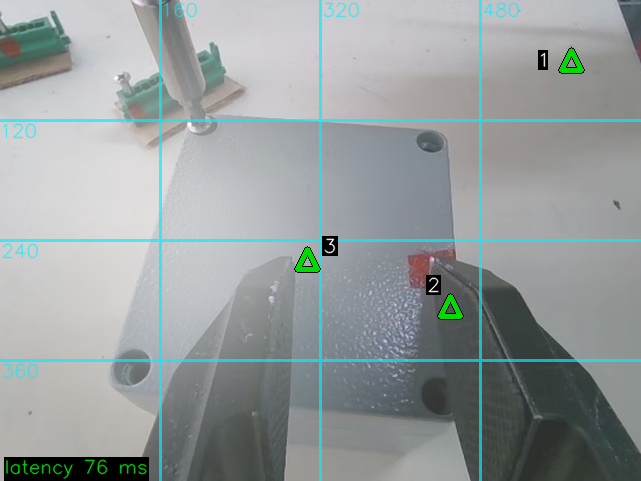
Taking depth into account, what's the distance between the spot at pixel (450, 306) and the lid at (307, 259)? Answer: Roughly 0.035 m.
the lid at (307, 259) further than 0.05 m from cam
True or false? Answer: true
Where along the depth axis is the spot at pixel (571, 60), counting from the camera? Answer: Looks like 0.229 m.
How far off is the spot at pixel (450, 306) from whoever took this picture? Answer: About 0.088 m.
